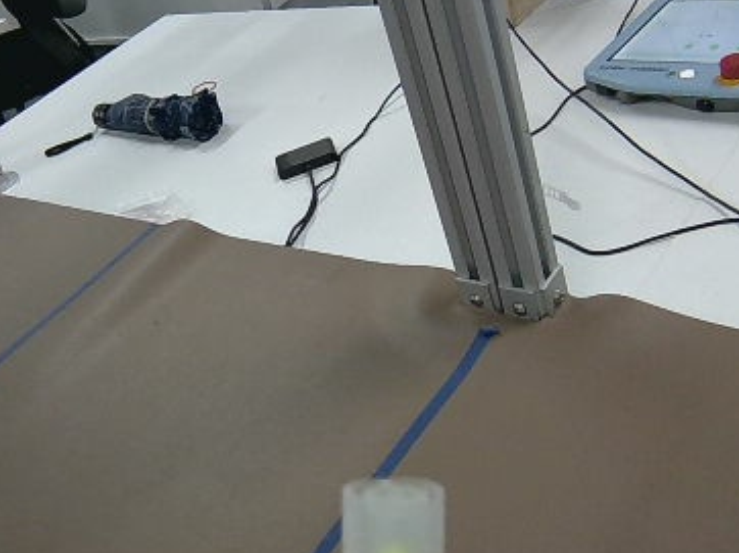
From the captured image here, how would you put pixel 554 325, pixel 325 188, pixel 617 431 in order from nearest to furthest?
pixel 617 431
pixel 554 325
pixel 325 188

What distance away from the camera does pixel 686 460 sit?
1.651ft

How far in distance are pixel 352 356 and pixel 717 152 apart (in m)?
0.455

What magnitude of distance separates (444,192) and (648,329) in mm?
150

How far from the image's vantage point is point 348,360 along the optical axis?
65.0cm

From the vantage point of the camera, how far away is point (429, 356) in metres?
0.628

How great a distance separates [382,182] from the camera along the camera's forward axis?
1052 mm

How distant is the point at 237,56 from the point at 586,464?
114.5cm

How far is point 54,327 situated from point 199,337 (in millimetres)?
160

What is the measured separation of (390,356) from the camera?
2.098 ft

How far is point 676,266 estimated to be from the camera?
79.3 centimetres

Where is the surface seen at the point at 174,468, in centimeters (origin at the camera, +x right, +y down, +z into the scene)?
(-12.9, 12.7, 61.3)

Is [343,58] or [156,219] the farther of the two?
[343,58]

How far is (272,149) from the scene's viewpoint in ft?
3.942

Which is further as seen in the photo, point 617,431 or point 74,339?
point 74,339

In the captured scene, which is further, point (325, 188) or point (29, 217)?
point (325, 188)

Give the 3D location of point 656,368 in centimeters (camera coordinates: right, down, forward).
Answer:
(16.7, 5.4, 56.2)

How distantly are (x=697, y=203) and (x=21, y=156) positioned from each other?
103.3 cm

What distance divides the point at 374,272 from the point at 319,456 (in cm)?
18.5

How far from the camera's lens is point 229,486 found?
584 millimetres

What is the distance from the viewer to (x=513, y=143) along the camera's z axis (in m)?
0.551

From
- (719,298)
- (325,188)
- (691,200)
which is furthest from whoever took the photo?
(325,188)

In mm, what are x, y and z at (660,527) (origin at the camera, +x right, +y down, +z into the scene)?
(144, 125, 475)
